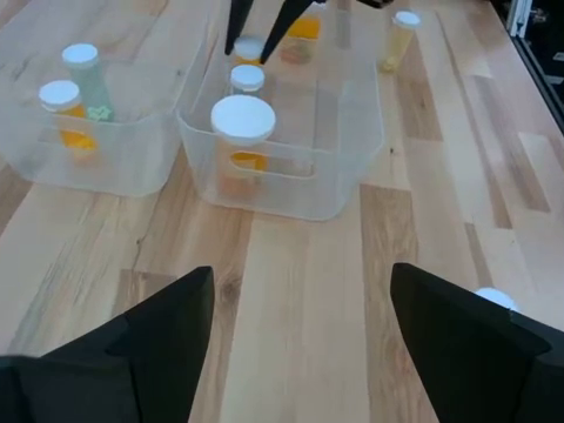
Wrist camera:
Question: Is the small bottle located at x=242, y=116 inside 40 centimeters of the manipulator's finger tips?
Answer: Yep.

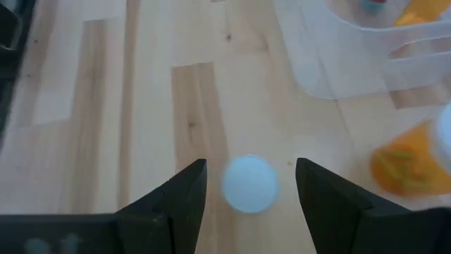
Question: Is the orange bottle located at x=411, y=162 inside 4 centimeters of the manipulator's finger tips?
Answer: Nope.

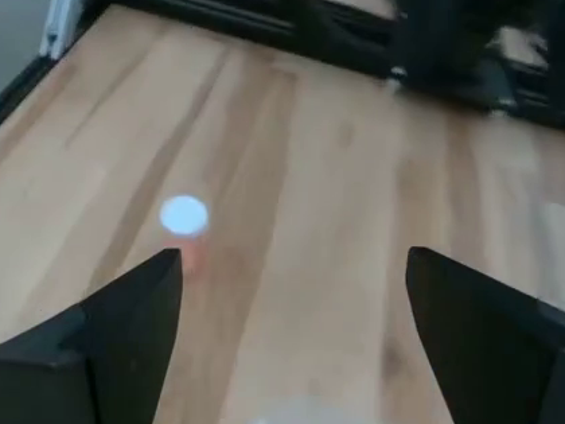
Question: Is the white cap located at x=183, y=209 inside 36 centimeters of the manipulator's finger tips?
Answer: Yep.

